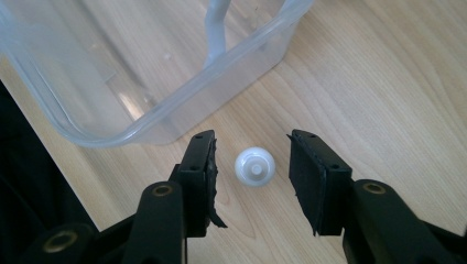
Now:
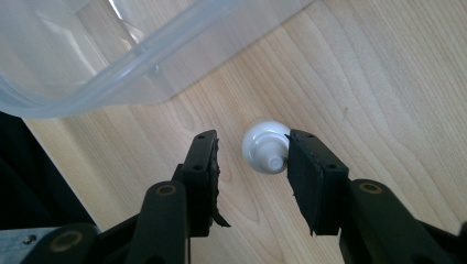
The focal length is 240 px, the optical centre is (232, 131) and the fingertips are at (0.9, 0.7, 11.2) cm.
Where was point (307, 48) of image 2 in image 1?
[279, 95]
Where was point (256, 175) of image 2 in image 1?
[249, 196]
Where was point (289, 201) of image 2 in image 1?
[279, 217]
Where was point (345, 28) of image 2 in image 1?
[304, 79]
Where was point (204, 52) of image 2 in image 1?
[202, 103]
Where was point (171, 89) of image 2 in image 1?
[177, 132]
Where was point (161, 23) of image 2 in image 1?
[172, 88]
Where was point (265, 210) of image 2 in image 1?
[260, 227]
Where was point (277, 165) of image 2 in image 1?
[267, 175]
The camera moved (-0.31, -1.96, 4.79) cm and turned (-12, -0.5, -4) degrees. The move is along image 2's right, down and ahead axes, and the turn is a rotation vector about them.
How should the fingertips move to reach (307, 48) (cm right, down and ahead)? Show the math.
Match in image 1: (279, 95)
Lens distortion: small
With the camera's turn undone = (279, 95) rotated by (12, 0.5, 4) degrees = (288, 45)
Shift in x = 288 - 307 = -19 px
Pixels from centre = 288 - 232 = 56 px
Depth = (focal length * move right - pixels from centre * move ahead) / shift = (240 * (-0.31) - 56 * 4.79) / (-19) = (-74.4 - 268.24) / (-19) = -342.64 / (-19) = 18.0 cm
Right of the camera = (x - centre x) * depth / focal length = (307 - 232) * 18.0 / 240 = 5.6 cm
Down from the camera = (y - centre y) * depth / focal length = (48 - 131) * 18.0 / 240 = -6.2 cm
From the fingertips = (right, down, depth) - fingertips = (5.6, -6.2, 18.0) - (0.9, 0.7, 11.2) = (4.7, -6.9, 6.8) cm
Would closing now pinch that exact spot? no
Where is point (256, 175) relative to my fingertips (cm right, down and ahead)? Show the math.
Match in image 1: (249, 196)
Lens distortion: small
With the camera's turn undone = (249, 196) rotated by (12, 0.5, 4) degrees = (248, 145)
Shift in y = 145 - 175 = -30 px
Pixels from centre = 145 - 131 = 14 px
Depth = (focal length * move down - pixels from centre * move ahead) / shift = (240 * (-1.96) - 14 * 4.79) / (-30) = (-470.4 - 67.06) / (-30) = -537.46 / (-30) = 17.9 cm
Right of the camera = (x - centre x) * depth / focal length = (256 - 232) * 17.9 / 240 = 1.8 cm
Down from the camera = (y - centre y) * depth / focal length = (175 - 131) * 17.9 / 240 = 3.3 cm
From the fingertips = (right, down, depth) - fingertips = (1.8, 3.3, 17.9) - (0.9, 0.7, 11.2) = (0.9, 2.6, 6.7) cm
Would closing now pinch that exact spot? no
